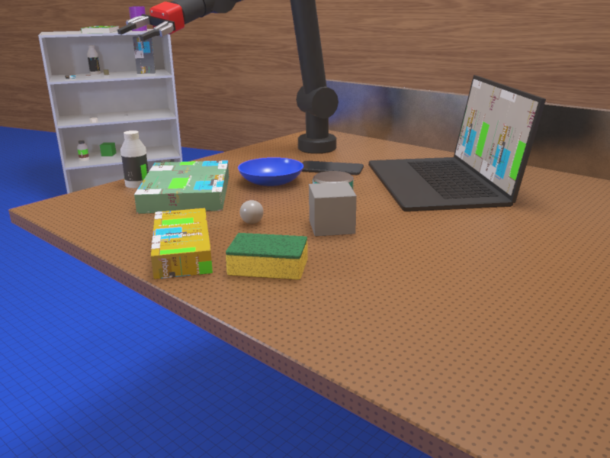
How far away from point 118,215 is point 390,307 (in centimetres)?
58.4

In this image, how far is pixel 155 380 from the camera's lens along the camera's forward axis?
1.587 meters

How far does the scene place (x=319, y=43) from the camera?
1.381m

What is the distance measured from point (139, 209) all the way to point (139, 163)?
173mm

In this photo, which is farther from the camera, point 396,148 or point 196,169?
point 396,148

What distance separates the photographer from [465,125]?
4.352 feet

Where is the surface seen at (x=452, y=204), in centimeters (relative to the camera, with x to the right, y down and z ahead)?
(28.3, -4.7, 107.4)

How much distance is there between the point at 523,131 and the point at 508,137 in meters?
0.057

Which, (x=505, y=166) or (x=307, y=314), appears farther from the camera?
(x=505, y=166)

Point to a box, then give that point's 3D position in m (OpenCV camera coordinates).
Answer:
(181, 244), at (-0.187, 0.024, 0.845)

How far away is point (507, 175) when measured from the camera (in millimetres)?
1109

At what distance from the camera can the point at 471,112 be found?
1.299 meters

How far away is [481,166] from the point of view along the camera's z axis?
1224 millimetres

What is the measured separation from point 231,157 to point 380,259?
0.681 meters

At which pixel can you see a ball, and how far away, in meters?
(252, 211), 0.996 meters

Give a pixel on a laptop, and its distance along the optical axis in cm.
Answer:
(476, 158), 125.4 cm

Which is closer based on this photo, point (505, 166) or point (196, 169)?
point (505, 166)

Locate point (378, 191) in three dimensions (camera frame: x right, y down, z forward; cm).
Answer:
(15.6, -8.0, 118.4)

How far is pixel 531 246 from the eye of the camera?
0.917 meters

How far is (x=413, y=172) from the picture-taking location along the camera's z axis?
1262 mm
